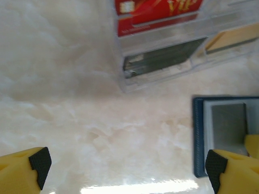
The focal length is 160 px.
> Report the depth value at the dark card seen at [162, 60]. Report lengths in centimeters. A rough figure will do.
17 centimeters
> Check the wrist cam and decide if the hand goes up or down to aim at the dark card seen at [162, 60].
up
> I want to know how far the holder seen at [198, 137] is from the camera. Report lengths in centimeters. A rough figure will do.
20 centimeters
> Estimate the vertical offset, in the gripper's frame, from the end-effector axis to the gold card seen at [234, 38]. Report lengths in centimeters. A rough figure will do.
up 5 centimeters
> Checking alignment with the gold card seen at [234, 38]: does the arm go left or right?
right
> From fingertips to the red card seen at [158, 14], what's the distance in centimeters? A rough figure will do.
12 centimeters
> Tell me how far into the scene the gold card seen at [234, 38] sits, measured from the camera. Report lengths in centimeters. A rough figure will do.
18 centimeters
